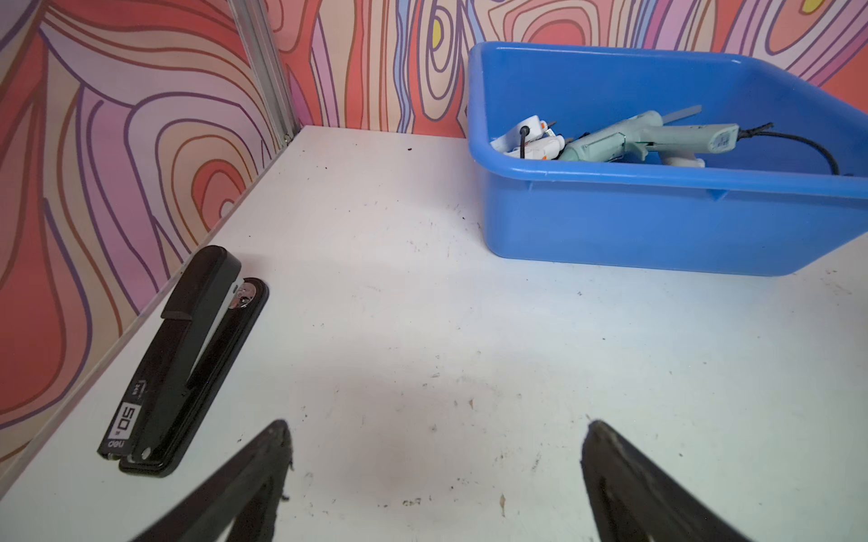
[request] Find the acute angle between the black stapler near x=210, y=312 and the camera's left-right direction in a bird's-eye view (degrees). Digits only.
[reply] 84
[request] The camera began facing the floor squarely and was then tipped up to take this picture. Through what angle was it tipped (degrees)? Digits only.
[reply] 41
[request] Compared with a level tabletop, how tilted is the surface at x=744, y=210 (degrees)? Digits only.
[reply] 79
